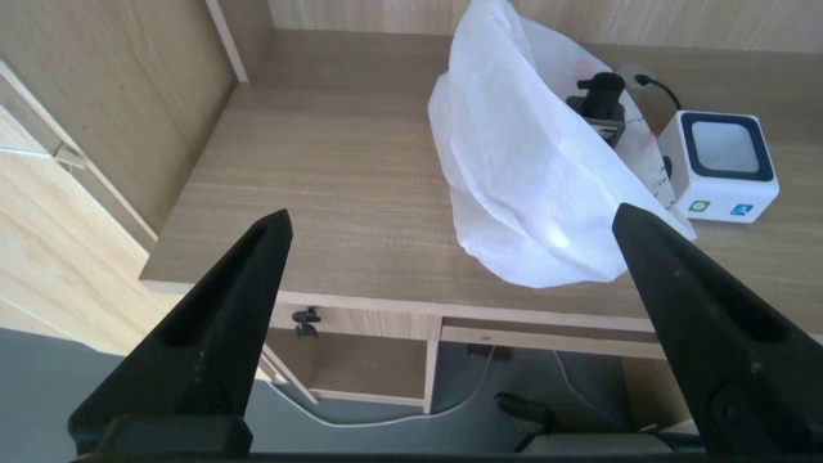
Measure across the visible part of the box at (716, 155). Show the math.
Real span ≈ 12.2 cm
Endpoints: (705, 112), (733, 221)
Span in the image = √((733 − 705)² + (221 − 112)²) = 113 px
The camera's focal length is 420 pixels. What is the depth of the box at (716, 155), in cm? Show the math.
Distance = focal length × real span ÷ span in the image = 420 × 12.2 ÷ 113 = 45.3 cm
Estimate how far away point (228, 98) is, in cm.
57.7
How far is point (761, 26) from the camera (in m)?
0.601
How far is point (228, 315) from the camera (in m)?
0.089
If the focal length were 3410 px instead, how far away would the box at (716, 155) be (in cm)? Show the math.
Distance = focal length × real span ÷ span in the image = 3410 × 12.2 ÷ 113 = 368.2 cm
